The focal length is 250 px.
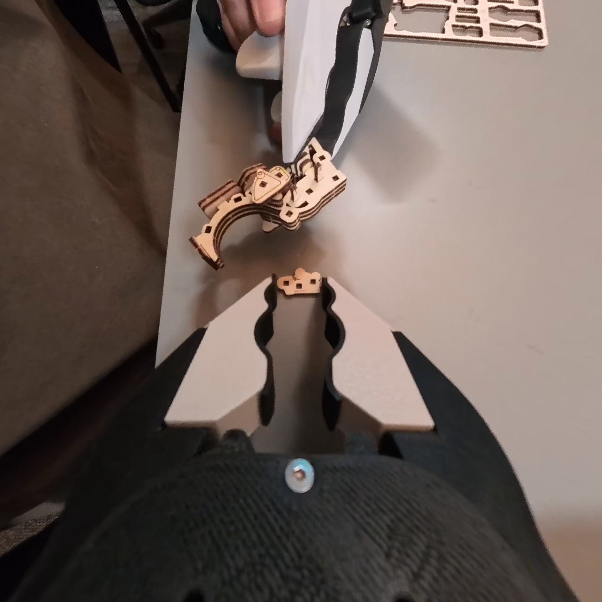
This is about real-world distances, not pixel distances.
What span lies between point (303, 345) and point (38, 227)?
0.505 ft

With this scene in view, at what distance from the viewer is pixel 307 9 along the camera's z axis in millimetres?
106

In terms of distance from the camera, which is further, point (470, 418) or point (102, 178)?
point (102, 178)

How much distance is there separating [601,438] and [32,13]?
38.2 cm

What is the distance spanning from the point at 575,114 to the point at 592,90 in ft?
0.095

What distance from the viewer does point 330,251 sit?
16.3 cm

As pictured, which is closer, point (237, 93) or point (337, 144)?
point (337, 144)

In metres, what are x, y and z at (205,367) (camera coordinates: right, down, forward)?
(-0.029, 0.021, 0.078)

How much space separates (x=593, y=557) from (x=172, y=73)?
165.5 cm

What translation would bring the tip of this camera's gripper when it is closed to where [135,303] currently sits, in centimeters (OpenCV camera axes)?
(-10.5, 1.6, 0.7)

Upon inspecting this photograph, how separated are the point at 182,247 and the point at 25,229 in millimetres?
72

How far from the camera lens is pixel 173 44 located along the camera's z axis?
1151mm

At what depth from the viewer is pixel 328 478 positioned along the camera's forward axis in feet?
0.162

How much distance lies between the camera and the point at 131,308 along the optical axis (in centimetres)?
15.8

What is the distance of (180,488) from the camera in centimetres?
4.8

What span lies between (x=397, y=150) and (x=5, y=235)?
23.3 cm

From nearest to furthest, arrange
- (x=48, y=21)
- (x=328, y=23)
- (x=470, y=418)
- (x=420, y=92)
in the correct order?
(x=470, y=418)
(x=328, y=23)
(x=48, y=21)
(x=420, y=92)

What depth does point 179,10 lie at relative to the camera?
3.662 feet

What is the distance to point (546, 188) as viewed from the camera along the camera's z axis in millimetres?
171

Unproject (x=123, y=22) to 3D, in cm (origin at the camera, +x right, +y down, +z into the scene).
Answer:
(-81.4, -127.5, 115.7)

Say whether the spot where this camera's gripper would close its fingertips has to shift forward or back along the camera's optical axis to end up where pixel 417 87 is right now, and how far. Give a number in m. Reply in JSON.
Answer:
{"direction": "forward", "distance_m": 0.041}

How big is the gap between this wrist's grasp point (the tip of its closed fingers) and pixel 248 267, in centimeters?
3.5

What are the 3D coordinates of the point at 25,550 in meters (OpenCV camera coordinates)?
(-0.259, 0.235, 0.238)

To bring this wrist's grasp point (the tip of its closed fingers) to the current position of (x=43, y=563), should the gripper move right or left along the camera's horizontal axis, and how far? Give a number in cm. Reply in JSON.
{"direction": "left", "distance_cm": 4.3}

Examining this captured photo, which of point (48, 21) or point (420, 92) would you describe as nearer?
point (48, 21)

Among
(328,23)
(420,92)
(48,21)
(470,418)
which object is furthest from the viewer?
(420,92)

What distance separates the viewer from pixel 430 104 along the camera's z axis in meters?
0.189
